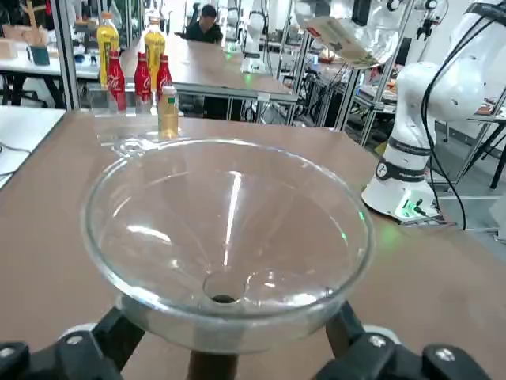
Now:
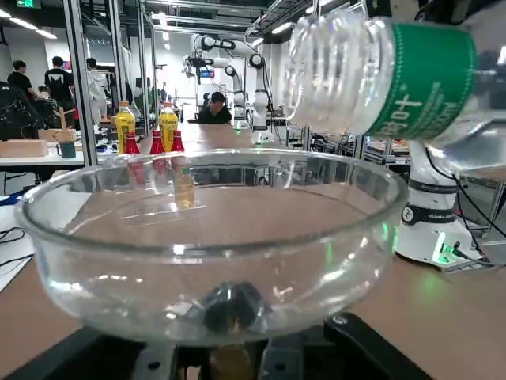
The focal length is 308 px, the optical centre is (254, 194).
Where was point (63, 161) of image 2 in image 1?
[36, 69]
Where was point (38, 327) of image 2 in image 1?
[28, 244]
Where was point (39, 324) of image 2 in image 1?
[28, 242]
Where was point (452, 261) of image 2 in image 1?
[411, 216]
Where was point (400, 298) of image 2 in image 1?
hidden
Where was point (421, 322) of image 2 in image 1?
[372, 267]
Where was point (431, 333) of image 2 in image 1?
[378, 277]
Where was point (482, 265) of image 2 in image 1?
[437, 222]
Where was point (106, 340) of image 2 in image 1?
on the gripper
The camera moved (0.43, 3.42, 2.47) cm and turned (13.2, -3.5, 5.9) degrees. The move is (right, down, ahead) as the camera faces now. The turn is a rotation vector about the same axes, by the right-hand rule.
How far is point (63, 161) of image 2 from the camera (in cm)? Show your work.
In image 1: (36, 69)
Lens distortion: small
With the camera's turn undone = (36, 69) rotated by (-13.2, 3.5, -5.9) degrees = (67, 168)
Disparity in y = 168 - 161 = 7 px, too small to triangulate
Estimated depth ≈ 179.2 cm
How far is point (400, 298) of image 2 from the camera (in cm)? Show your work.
In image 1: hidden, so can't triangulate
Estimated depth ≈ 64.7 cm
